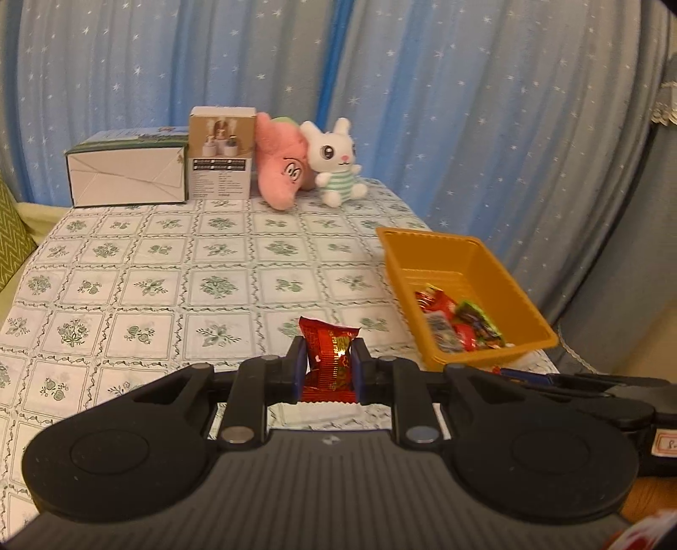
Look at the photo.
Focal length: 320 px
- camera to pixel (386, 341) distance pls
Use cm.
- Approximately 39.4 centimetres.
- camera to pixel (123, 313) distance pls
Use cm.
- Approximately 34.3 centimetres.
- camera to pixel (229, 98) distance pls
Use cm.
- Approximately 77.2 centimetres.
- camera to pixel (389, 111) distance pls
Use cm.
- Approximately 80.1 centimetres.
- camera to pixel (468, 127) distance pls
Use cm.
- Approximately 83.6 centimetres.
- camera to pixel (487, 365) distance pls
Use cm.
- Approximately 36.4 centimetres.
